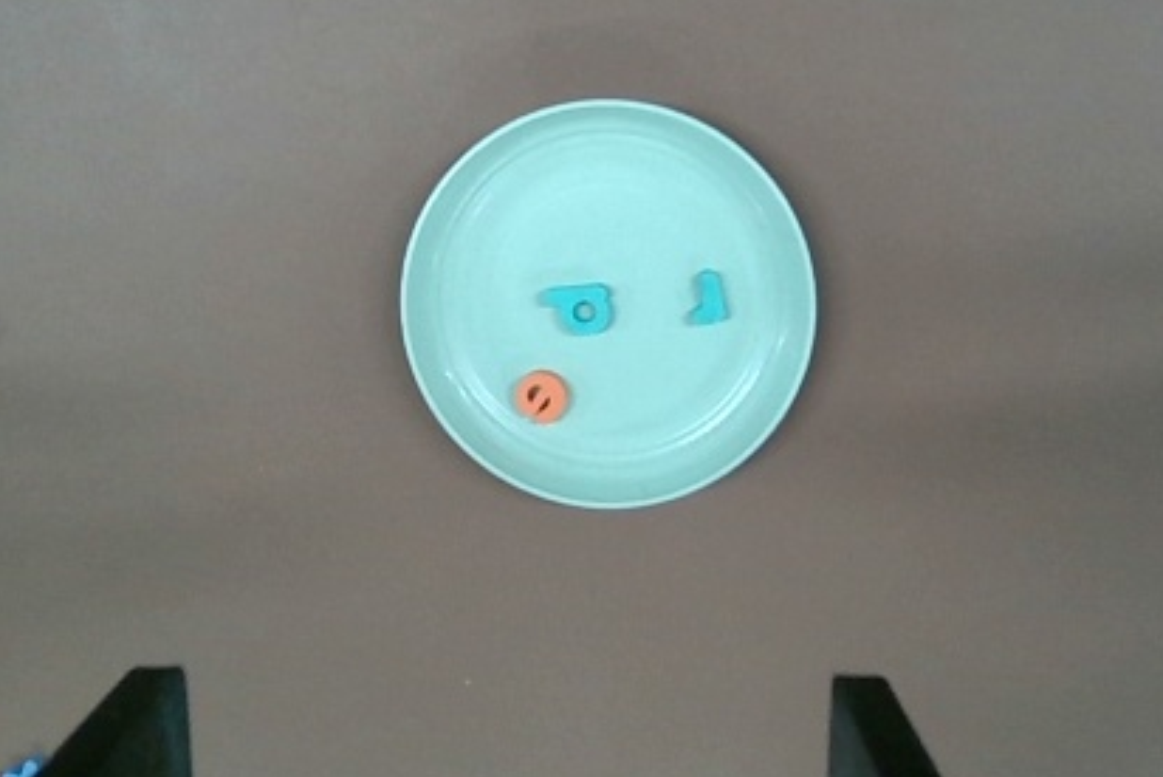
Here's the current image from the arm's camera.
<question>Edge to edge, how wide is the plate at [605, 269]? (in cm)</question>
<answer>About 19.8cm, judging by the image.</answer>
